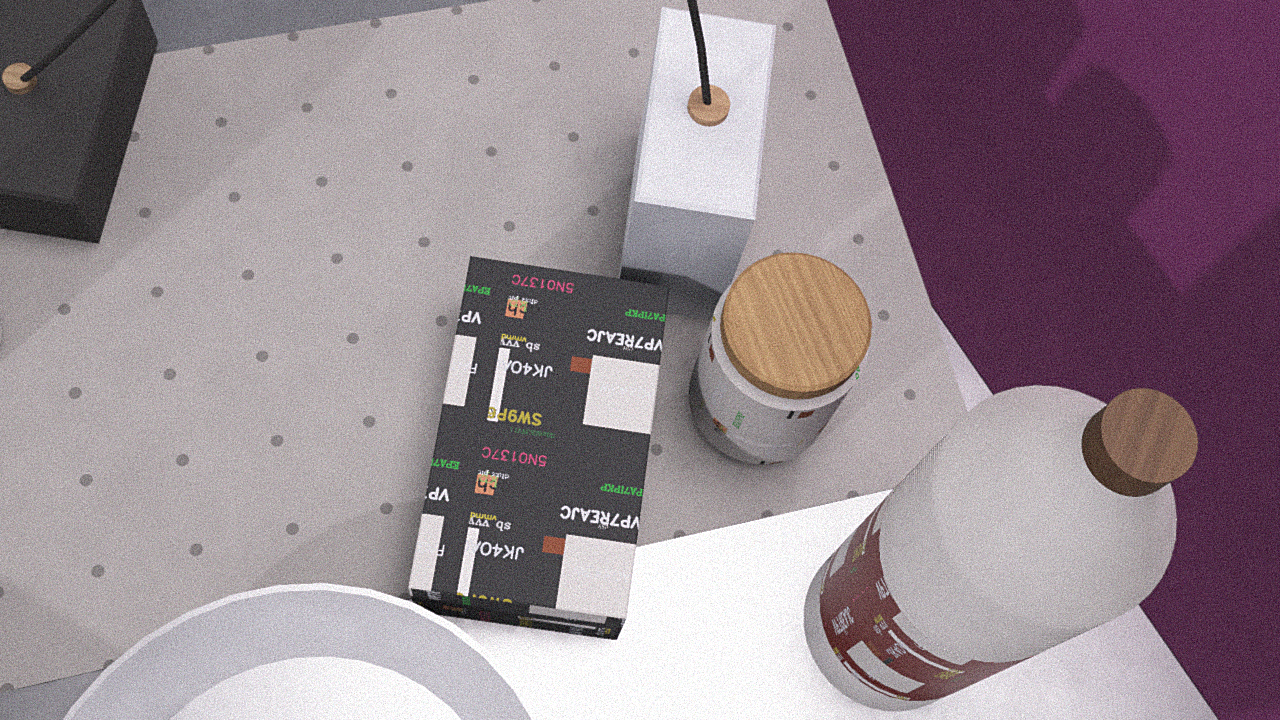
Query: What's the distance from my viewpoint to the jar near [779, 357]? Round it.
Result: The jar near [779, 357] sits about 64 cm away.
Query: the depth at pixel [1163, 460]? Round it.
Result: Its depth is about 43 cm.
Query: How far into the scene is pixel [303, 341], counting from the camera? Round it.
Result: Roughly 75 cm from the viewpoint.
